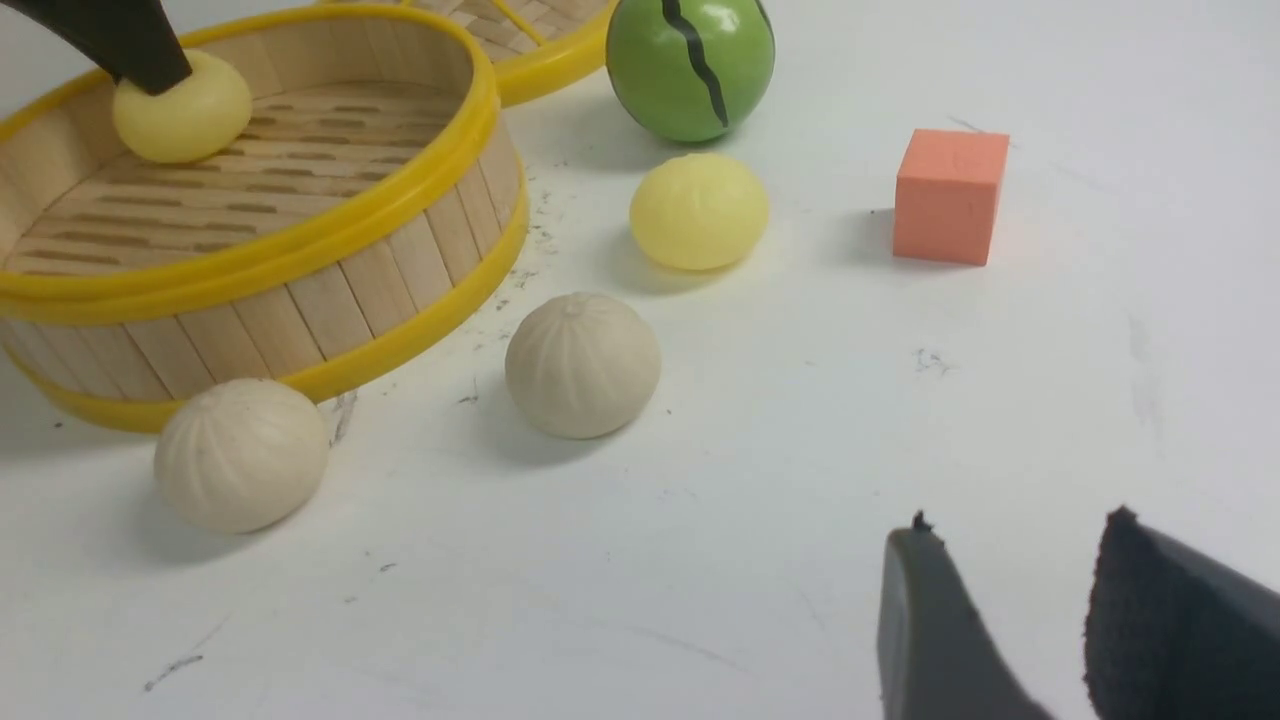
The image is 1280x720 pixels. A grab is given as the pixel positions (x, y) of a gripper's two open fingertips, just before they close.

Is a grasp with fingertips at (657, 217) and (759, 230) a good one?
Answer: No

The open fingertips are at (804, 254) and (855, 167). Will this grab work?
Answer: No

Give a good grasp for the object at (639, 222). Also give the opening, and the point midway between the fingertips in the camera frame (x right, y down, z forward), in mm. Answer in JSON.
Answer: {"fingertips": [[616, 248], [788, 227]], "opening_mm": 68, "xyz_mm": [17, -54, 356]}

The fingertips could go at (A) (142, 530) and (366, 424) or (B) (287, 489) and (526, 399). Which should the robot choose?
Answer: A

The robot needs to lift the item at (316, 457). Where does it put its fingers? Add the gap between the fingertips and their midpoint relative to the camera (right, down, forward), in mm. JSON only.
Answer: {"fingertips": [[135, 487], [384, 464]], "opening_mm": 84, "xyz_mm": [-129, 32, 294]}

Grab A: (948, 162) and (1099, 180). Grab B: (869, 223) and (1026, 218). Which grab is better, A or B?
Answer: B

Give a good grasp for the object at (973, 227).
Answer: [[872, 211], [1028, 226]]

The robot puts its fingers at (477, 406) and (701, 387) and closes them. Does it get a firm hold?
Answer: Yes

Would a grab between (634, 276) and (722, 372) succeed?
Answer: No

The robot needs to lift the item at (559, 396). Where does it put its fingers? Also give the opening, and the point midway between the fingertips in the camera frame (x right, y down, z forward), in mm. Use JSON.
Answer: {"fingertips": [[500, 434], [675, 348]], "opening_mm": 66, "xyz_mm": [-23, 5, 301]}

